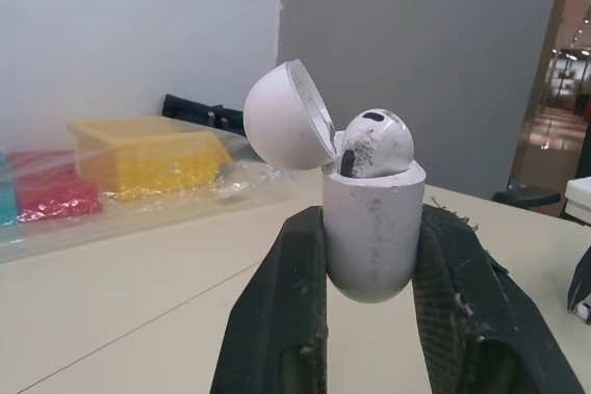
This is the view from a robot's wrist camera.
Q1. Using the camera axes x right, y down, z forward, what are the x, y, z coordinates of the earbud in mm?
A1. (8, -8, 77)

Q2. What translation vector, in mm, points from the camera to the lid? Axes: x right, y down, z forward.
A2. (-8, -10, 74)

